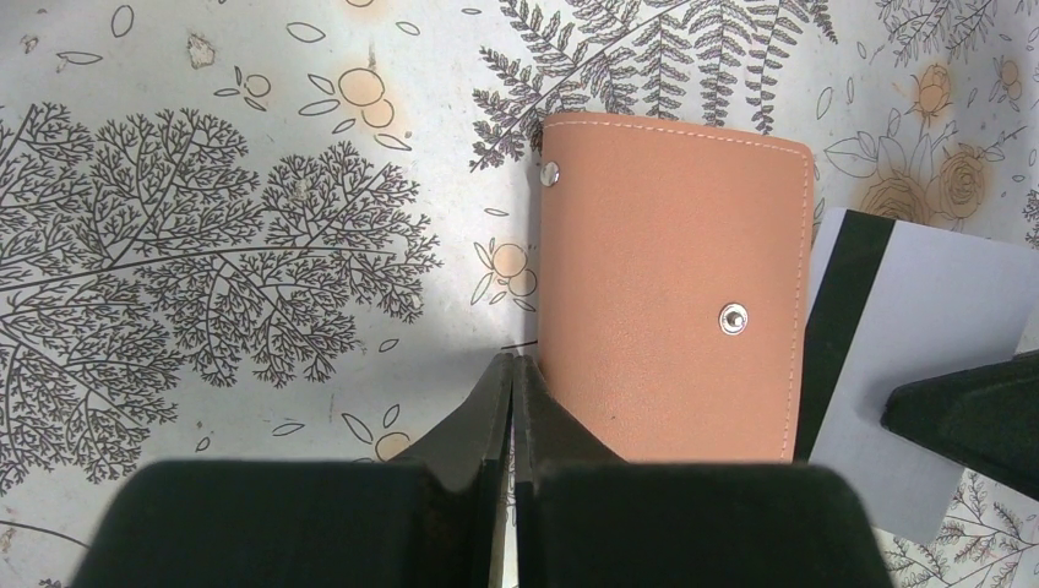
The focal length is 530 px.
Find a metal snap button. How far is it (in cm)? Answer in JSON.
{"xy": [734, 312], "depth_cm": 14.6}
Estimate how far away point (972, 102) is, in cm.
20.8
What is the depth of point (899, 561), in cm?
21.2
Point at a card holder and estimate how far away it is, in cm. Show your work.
Pixel: (676, 199)
Endpoints: (539, 283), (805, 295)
Span in the image = sqrt((805 - 539)^2 + (295 - 283)^2) = 266 px
Real span: about 7.6 cm
Depth = focal length * real span / span in the image = 530 * 7.6 / 266 = 15.1 cm
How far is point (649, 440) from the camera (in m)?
0.14
